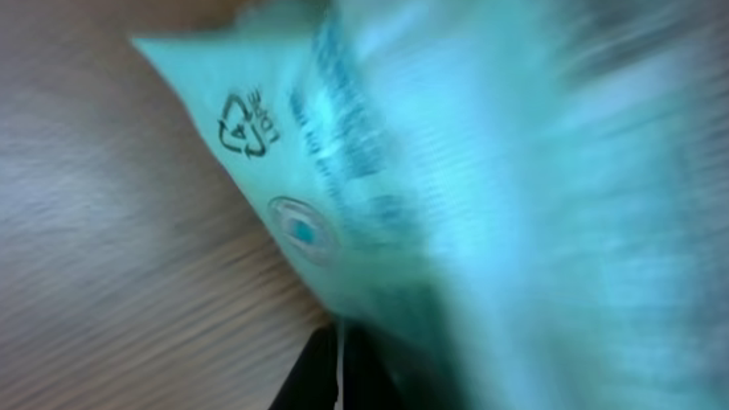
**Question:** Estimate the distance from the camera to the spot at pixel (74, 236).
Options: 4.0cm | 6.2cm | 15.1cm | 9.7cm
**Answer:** 9.7cm

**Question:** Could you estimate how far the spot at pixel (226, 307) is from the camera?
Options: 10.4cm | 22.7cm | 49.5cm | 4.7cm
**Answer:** 10.4cm

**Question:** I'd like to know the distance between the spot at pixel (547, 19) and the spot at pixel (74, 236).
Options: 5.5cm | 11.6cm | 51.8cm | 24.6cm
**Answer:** 11.6cm

